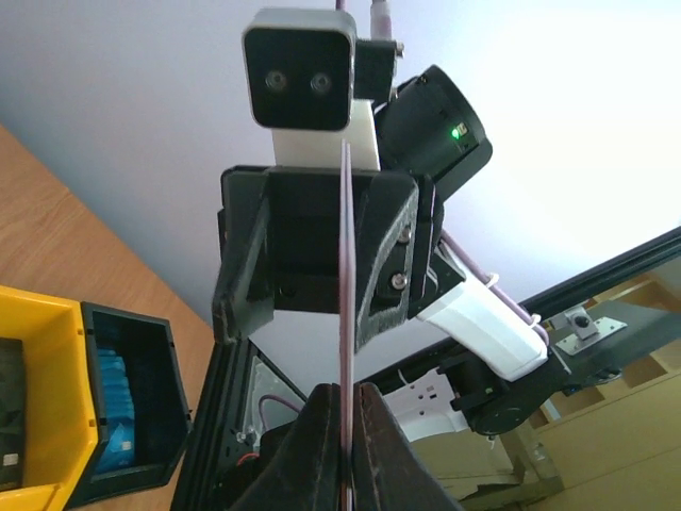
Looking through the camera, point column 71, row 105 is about 59.1 centimeters away.
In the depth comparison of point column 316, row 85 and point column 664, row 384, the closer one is point column 316, row 85.
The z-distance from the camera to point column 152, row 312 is 62.2 centimeters.
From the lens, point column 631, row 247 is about 77.4 centimeters away.
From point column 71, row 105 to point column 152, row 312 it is 31.9 centimeters.
